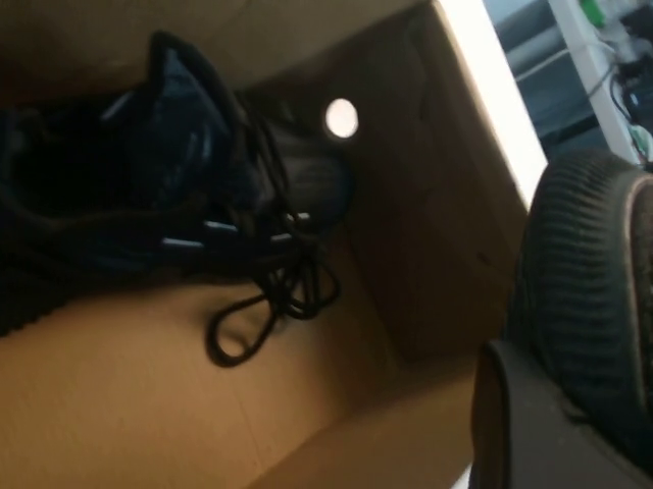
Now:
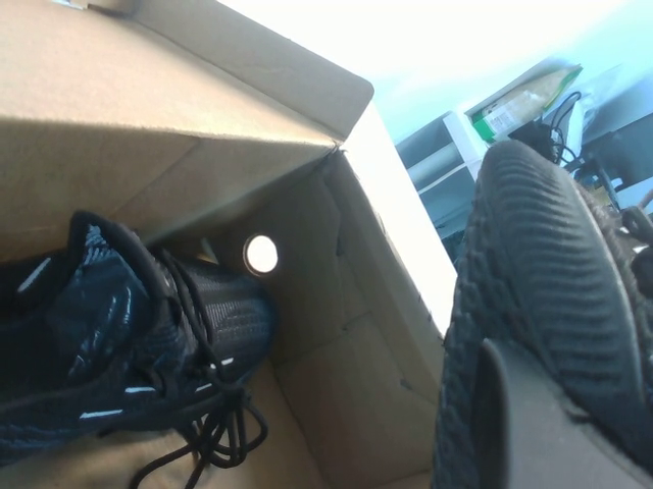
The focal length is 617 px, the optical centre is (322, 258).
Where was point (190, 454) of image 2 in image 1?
[266, 303]
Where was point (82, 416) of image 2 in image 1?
[163, 240]
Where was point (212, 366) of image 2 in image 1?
[289, 216]
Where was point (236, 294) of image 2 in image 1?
[313, 152]
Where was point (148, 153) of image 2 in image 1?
out of view
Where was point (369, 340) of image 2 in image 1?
[448, 209]
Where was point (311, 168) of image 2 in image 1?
[398, 21]
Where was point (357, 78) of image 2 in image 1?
out of view
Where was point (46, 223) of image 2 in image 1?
[127, 59]
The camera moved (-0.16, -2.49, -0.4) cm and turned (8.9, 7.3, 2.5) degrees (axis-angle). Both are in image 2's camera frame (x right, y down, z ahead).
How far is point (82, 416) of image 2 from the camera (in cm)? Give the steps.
Match in image 1: (163, 240)
Lens distortion: small
With the camera's turn undone = (163, 240) rotated by (-8.9, -7.3, -2.5) degrees = (75, 347)
Parallax in y = 347 - 416 = -69 px
Pixels from centre = 347 - 258 = 89 px
Depth = (focal length * move down - pixels from centre * move ahead) / parallax = (617 * (-2.49) - 89 * (-0.4)) / (-69) = (-1536.33 - (-35.6)) / (-69) = -1500.73 / (-69) = 21.7 cm
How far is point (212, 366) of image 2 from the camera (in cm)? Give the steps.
Match in image 1: (289, 216)
Lens distortion: small
With the camera's turn undone = (289, 216) rotated by (-8.9, -7.3, -2.5) degrees = (209, 315)
Parallax in y = 315 - 366 = -51 px
Pixels from centre = 315 - 258 = 57 px
Depth = (focal length * move down - pixels from centre * move ahead) / parallax = (617 * (-2.49) - 57 * (-0.4)) / (-51) = (-1536.33 - (-22.8)) / (-51) = -1513.53 / (-51) = 29.7 cm
